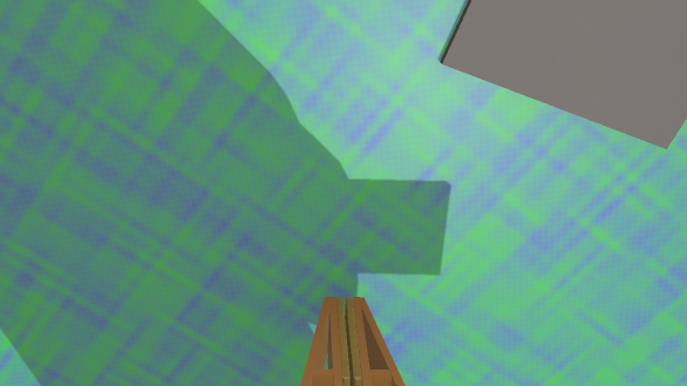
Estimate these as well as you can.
Prompt: Check whether the end effector's approach axis comes within 4 cm of the tile.
Response: no

Prompt: Check whether the end effector's approach axis comes within 3 cm of the spot at pixel x=135, y=218.
Response: no

Prompt: What's the along-axis gap between the gripper tips and the spot at pixel x=135, y=218?
Response: 0.5 cm

Prompt: How far apart are the jaw tips and the spot at pixel x=147, y=26?
Response: 8.0 cm

